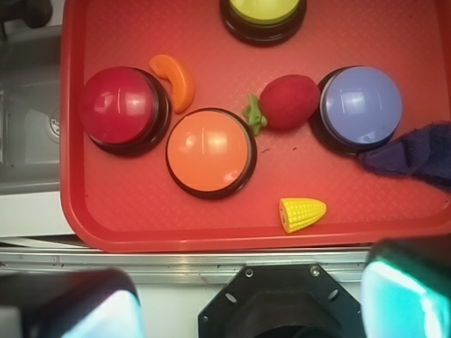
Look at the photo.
**Report the depth value at the small fuzzy red toy fruit. Report lengths in mm. No need to be exact. Number only.**
255

**The red tray at (253, 235) to the red button at (120, 107), how far? Report lengths in mm. No need to be exact. Number only.**
167

**Does a 40 mm opening suffice to grasp the small fuzzy red toy fruit across its width? Return a boolean.**
false

